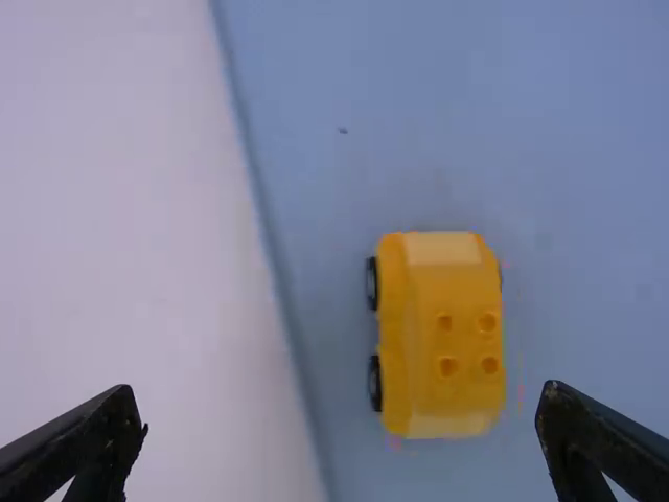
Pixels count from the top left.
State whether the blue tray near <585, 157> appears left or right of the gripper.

right

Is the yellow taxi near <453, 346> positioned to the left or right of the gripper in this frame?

right

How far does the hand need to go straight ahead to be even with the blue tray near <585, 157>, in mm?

165

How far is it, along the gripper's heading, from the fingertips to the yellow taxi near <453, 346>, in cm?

5.9

